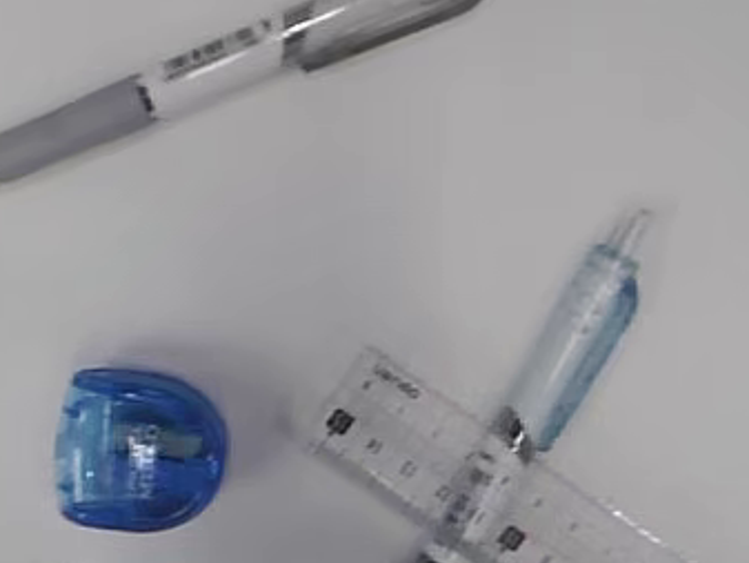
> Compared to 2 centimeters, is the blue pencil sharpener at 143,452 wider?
yes
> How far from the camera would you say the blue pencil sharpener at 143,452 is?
252 millimeters
